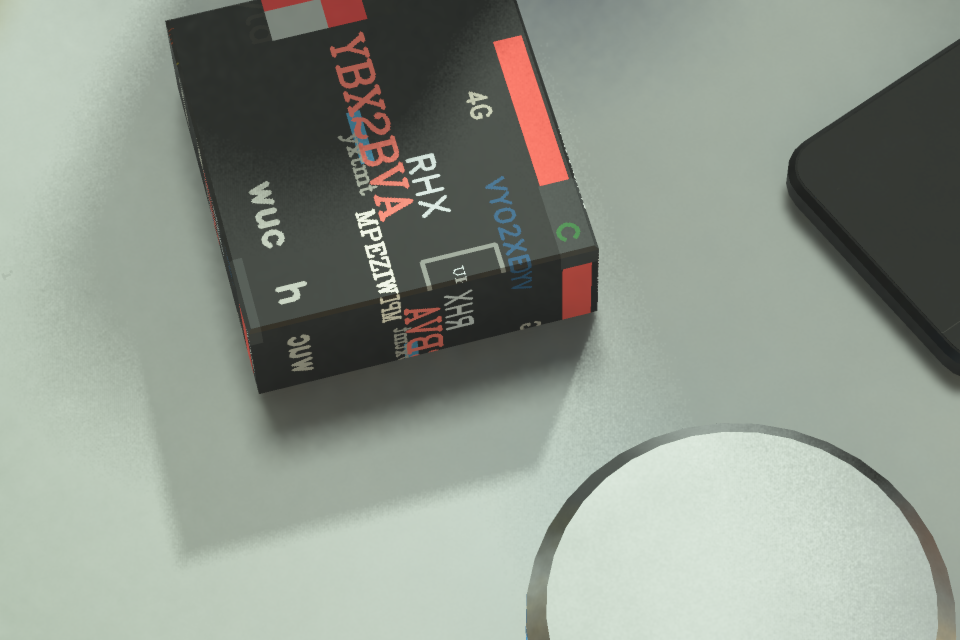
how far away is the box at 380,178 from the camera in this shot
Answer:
672 mm
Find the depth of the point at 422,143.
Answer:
676 mm
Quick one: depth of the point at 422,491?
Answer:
668 mm
